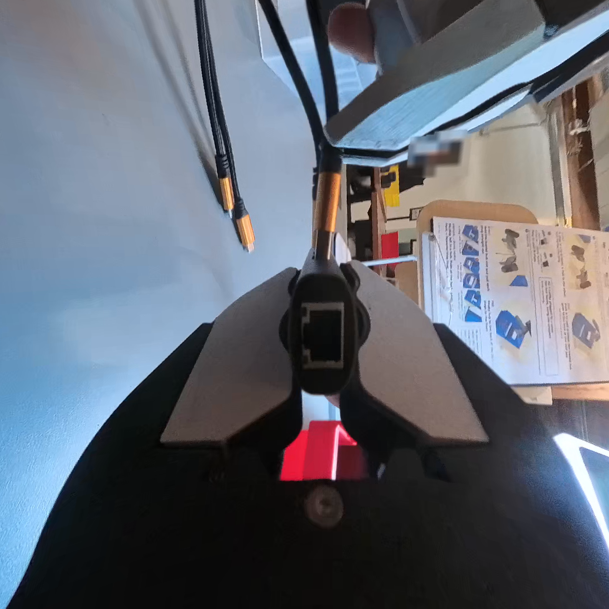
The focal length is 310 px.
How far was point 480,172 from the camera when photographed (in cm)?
416.6

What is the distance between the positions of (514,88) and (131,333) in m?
0.175

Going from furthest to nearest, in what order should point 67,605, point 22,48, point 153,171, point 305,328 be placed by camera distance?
point 153,171
point 22,48
point 305,328
point 67,605

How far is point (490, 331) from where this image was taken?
0.504 metres

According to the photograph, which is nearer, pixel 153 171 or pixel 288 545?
pixel 288 545

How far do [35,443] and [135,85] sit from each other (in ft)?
0.475

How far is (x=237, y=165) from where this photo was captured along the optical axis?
0.222 m

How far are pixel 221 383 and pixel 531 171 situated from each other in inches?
211.51

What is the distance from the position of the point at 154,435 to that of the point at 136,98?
14.6 cm

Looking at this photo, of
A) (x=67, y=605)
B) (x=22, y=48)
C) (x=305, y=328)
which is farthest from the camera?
(x=22, y=48)

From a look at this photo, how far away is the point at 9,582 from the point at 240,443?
0.092 meters

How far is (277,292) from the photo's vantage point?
0.360 feet

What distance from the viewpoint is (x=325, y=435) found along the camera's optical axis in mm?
270

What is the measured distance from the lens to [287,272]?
12.1 centimetres

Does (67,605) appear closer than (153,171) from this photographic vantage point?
Yes

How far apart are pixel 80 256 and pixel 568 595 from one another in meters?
0.149

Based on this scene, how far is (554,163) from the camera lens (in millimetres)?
3820

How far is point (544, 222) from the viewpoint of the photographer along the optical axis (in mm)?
3950

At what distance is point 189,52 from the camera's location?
0.173 metres

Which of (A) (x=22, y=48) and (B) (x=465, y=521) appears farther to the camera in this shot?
(A) (x=22, y=48)

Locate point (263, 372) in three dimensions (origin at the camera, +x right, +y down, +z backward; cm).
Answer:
(-1.0, 1.7, -8.0)

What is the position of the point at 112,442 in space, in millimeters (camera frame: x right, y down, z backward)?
(-38, 28, -67)

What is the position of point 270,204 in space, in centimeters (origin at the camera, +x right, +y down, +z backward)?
(-2.8, -9.1, -27.7)
